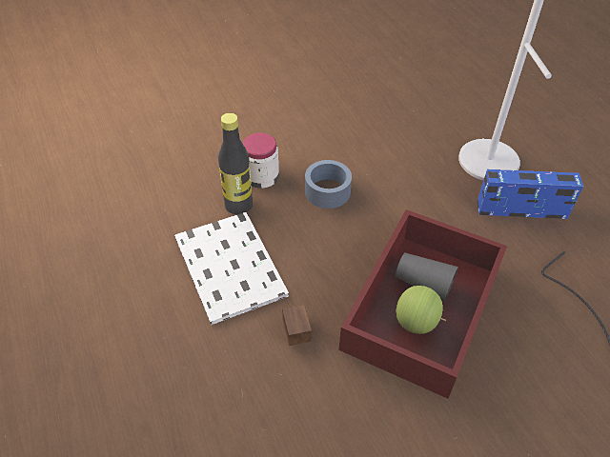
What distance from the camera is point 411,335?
3.602 ft

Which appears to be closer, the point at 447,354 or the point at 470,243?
the point at 447,354

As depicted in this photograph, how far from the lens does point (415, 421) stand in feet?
3.271

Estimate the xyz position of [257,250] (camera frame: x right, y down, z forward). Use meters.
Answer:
(-0.093, 0.044, 1.212)

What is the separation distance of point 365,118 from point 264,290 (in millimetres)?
564

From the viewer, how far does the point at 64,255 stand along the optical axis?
121.6 cm

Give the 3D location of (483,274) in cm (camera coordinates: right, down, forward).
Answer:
(34.4, 8.9, 118.7)

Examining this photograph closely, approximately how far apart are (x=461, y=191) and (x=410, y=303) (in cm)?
38.8

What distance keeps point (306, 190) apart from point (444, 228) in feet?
1.004

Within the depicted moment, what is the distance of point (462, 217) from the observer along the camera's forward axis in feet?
4.226

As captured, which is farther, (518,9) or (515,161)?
(518,9)

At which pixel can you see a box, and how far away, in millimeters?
(529, 193), 1237 millimeters

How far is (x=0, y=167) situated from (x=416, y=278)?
0.949 m

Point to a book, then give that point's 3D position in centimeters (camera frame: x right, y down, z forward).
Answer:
(230, 268), at (-14.3, 7.6, 118.4)

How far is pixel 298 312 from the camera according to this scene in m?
1.088

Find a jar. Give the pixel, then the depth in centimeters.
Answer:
(262,159), 127.7 centimeters

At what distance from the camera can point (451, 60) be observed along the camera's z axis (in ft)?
5.451

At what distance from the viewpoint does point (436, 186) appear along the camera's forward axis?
1348 millimetres

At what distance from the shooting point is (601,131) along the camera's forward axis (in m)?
1.471

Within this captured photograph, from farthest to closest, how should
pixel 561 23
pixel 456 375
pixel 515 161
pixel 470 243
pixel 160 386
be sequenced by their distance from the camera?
pixel 561 23, pixel 515 161, pixel 470 243, pixel 160 386, pixel 456 375
